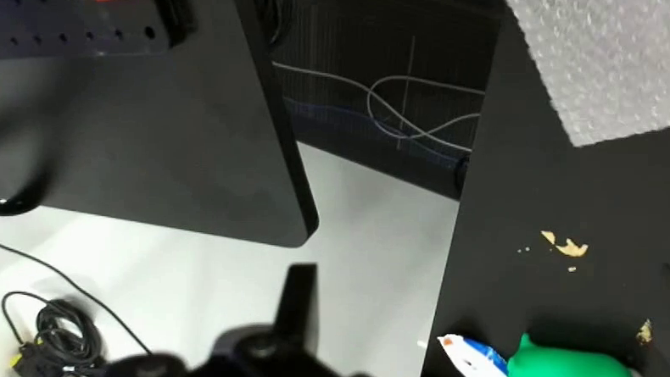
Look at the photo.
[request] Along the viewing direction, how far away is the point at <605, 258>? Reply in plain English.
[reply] The camera sees the point at <605, 258> at a depth of 51.5 cm.
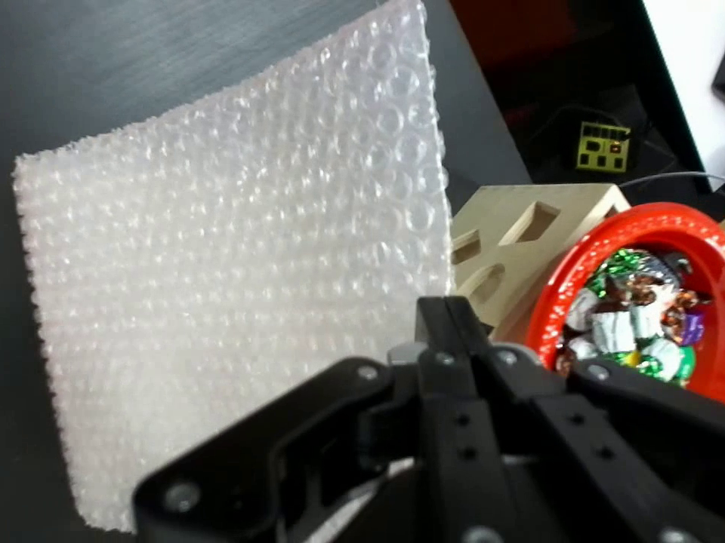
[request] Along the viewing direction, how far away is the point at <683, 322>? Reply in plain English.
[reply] The camera sees the point at <683, 322> at a depth of 35.0 cm.
